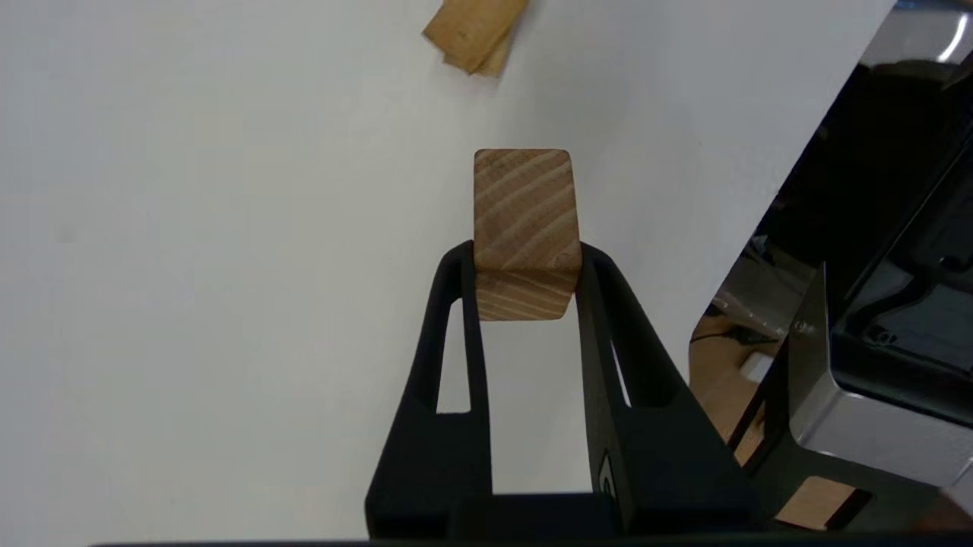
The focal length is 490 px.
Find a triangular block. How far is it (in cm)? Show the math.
Pixel: (523, 232)
Opposite edges: (473, 235), (578, 235)
Size in the image = 578 - 473 = 105 px
Real size: about 2.6 cm
Depth = focal length * real size / size in the image = 490 * 2.6 / 105 = 12.1 cm
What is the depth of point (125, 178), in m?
0.29
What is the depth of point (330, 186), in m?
0.30
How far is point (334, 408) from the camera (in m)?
0.37
